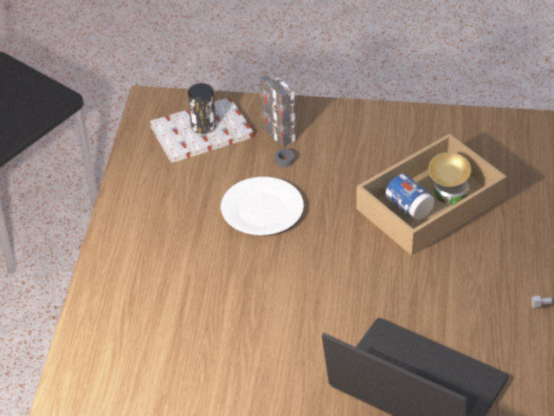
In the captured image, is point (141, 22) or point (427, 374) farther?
point (141, 22)

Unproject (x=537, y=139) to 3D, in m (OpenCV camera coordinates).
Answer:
(0.666, -0.173, 3.356)

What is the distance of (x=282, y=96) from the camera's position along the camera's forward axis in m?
3.242

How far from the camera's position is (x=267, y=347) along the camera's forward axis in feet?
9.485

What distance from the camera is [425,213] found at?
3149 mm

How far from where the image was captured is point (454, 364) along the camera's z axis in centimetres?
283.1

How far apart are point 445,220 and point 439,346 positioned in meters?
0.352

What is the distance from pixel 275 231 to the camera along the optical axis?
311.9 centimetres

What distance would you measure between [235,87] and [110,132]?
1.641 ft

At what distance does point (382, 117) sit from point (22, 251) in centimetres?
143.9

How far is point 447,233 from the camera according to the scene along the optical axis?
3.127 metres

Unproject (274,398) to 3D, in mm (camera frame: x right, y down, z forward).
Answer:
(-5, 404, 2793)

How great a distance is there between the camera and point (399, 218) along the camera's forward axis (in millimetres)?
3060

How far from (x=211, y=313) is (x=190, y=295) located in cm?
7.6

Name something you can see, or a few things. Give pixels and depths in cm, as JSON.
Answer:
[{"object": "bowl", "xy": [449, 169], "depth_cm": 321.3}, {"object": "box", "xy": [277, 109], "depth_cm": 329.2}]

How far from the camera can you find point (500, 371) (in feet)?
9.235

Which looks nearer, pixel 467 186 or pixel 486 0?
pixel 467 186
